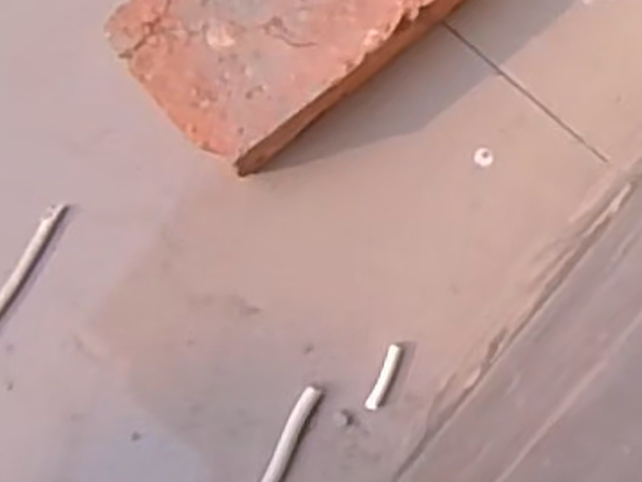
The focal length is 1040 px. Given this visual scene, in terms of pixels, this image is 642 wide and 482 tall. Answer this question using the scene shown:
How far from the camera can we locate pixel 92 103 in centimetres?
59.4

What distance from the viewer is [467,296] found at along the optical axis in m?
0.557

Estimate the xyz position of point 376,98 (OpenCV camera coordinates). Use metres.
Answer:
(0.030, -0.077, 0.559)

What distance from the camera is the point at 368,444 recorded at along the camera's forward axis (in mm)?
572

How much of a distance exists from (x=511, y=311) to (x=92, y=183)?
242 millimetres

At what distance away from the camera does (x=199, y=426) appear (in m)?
0.588

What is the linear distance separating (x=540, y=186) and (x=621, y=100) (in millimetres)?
64

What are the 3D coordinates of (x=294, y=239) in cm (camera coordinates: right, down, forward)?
(-1.3, -0.2, 57.9)

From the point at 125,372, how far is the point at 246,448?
0.258ft

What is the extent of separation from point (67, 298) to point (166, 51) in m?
0.157

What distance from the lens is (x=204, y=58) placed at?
0.529 m

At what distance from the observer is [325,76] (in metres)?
0.519

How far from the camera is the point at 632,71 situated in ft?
1.750

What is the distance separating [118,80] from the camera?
1.923ft

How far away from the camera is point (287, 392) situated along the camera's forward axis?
575 millimetres

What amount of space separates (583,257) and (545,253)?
0.067 feet

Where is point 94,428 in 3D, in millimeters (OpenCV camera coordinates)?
(-121, 102, 597)

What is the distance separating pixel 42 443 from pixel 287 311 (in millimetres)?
154
